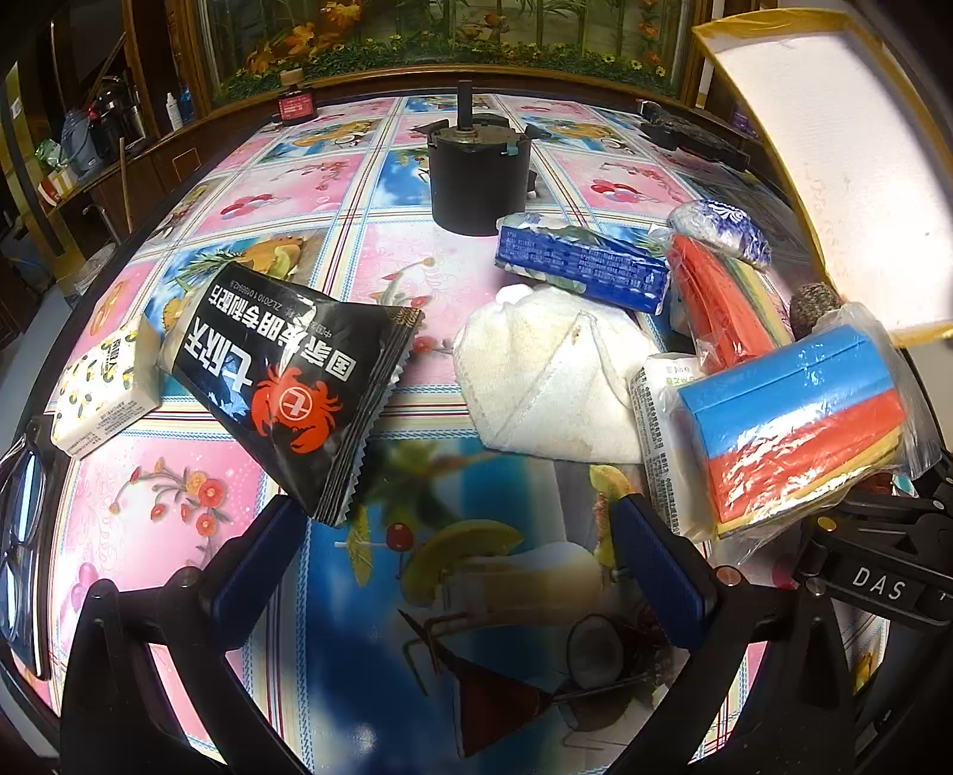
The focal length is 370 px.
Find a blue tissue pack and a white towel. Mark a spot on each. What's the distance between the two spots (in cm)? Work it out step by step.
Blue tissue pack: at (577, 259), depth ≈ 13.0 cm
White towel: at (544, 362), depth ≈ 12.3 cm
Gap across the image ≈ 4.4 cm
Depth gap = 13.0 − 12.3 = 0.7 cm
Total distance = √(gap across the image² + depth gap²) = √(4.4² + 0.7²) = 4.5 cm
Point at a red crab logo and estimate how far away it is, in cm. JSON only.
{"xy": [283, 399], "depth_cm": 9.8}
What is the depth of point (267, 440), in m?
0.097
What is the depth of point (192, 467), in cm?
11.5
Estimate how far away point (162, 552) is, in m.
0.094
